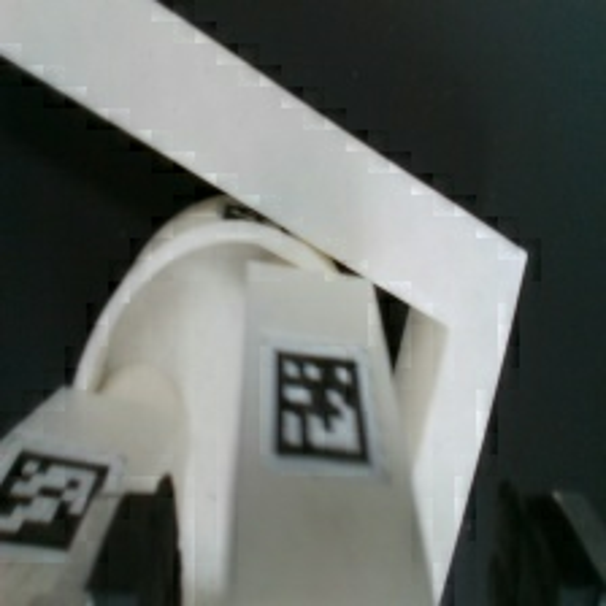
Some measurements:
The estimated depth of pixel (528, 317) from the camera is 0.172 metres.
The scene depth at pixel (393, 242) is 0.128 metres.
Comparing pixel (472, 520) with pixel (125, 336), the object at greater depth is pixel (472, 520).
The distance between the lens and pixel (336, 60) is 0.148 metres.
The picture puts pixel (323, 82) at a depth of 0.148 metres.
